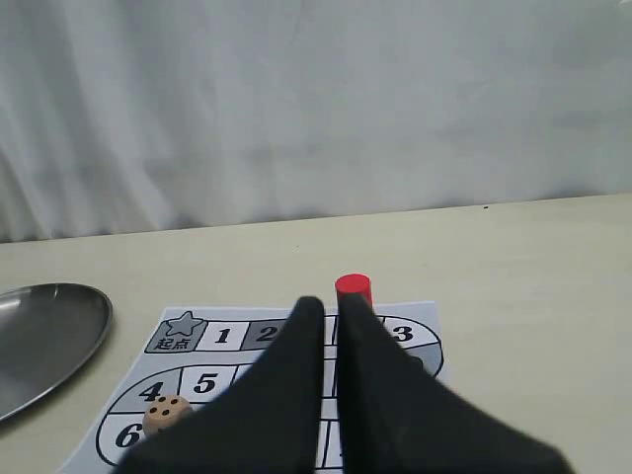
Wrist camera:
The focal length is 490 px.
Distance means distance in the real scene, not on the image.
Operator: What's the spatial distance between the spot at (x=539, y=332) and the spot at (x=630, y=185)? Tell me briefly.
Robot: Approximately 35.9 cm.
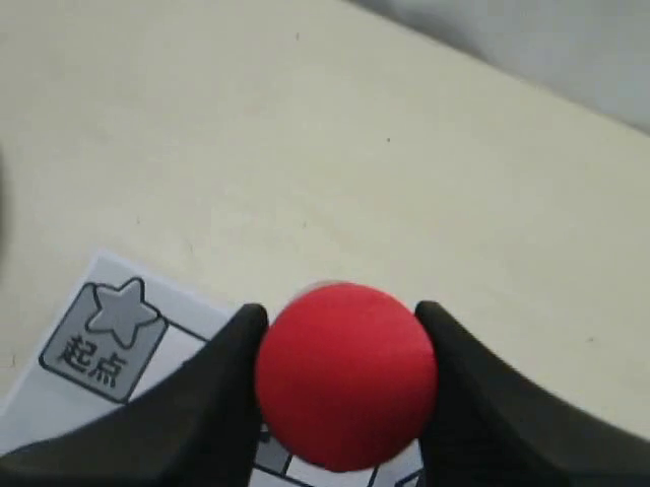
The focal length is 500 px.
Operator: What's the spatial distance between the spot at (x=639, y=80) and the spot at (x=541, y=385)? Tell me briefly.
Robot: Approximately 20.8 cm.
